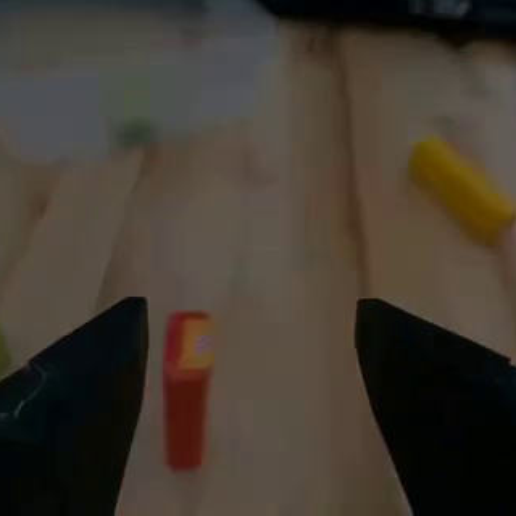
If the yellow block at (x=457, y=184) should be pushed away from the red bar block at (x=189, y=331), do the fingers go on its left or right side in the camera image?

left

Which direction, right or left, would you tug the yellow block at (x=457, y=184) to get it nearer the middle of the image?

left

Comparing closeness to the camera, which of these claims is a mistake: the red bar block at (x=189, y=331) is nearer or the yellow block at (x=457, y=184) is nearer?

the yellow block is nearer

Assuming identical actual sizes, which would cover fewer pixels: the red bar block at (x=189, y=331) or the yellow block at (x=457, y=184)?

the yellow block

